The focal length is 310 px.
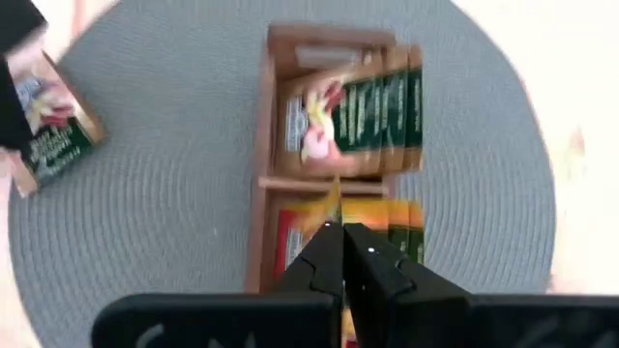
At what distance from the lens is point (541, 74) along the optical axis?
247 millimetres

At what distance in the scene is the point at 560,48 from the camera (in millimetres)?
251

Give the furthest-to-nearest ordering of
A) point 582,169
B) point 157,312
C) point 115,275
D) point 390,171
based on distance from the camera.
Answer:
point 582,169 → point 115,275 → point 390,171 → point 157,312

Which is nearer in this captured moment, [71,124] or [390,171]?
[390,171]

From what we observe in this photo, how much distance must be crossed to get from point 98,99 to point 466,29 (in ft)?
0.923

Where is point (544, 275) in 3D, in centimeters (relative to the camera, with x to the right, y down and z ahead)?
(17.1, 7.3, 22.7)

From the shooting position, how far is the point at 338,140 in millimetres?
178

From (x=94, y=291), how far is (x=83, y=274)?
0.013 m

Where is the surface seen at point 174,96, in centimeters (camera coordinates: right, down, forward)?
(-9.6, -5.6, 22.1)

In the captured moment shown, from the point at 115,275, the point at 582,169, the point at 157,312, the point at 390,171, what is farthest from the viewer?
the point at 582,169

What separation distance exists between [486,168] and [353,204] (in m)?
0.129

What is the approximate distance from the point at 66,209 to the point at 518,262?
0.318 m

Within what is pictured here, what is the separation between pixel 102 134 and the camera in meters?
0.211

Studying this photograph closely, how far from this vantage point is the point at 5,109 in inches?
6.78

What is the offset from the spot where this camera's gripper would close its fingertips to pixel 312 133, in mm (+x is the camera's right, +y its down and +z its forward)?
(-9, -43, 76)

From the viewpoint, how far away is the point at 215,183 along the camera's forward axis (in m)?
0.216

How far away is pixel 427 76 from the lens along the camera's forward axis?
23.8 cm

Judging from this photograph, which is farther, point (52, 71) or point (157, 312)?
point (52, 71)

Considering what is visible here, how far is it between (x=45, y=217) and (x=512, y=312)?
260mm

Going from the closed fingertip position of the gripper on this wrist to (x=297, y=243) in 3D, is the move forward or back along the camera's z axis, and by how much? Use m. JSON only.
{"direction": "forward", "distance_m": 0.076}

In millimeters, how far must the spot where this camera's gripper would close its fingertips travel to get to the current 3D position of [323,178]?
73

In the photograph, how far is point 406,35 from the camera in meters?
0.242

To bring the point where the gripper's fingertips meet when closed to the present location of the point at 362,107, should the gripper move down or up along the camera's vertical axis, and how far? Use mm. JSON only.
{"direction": "up", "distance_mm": 56}

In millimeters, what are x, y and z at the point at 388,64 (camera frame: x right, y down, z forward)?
(42, -60, 168)

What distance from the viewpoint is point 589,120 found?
24.5 centimetres

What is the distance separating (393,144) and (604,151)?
0.671 ft
